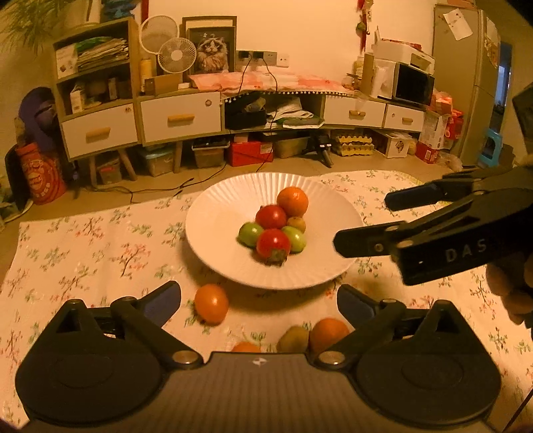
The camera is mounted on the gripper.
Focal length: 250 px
How wide does the hand have to open to take the orange fruit at 212,303?
a: 1.7 cm
b: 0.4 cm
c: 3.3 cm
d: 0.8 cm
-> c
How far does the floral cloth lie from the point of view of this shot?
a: 9.6 cm
b: 28.6 cm
c: 49.5 cm
d: 16.6 cm
-> b
In three-dimensional space, how far apart are the white ribbed plate at 217,229 and the brownish fruit at 293,339?
a: 15.7 cm
b: 32.2 cm
-> a
